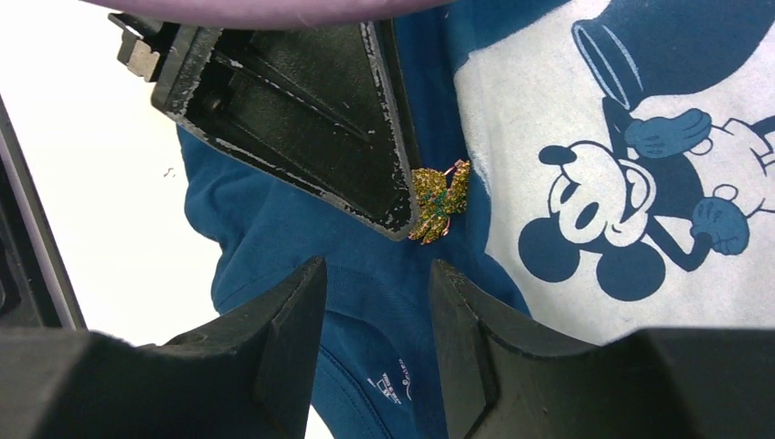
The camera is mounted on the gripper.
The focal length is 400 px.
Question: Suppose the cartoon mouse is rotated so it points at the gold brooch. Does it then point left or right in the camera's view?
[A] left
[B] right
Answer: [A] left

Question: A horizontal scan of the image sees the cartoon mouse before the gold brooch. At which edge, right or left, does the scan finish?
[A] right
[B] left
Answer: [B] left

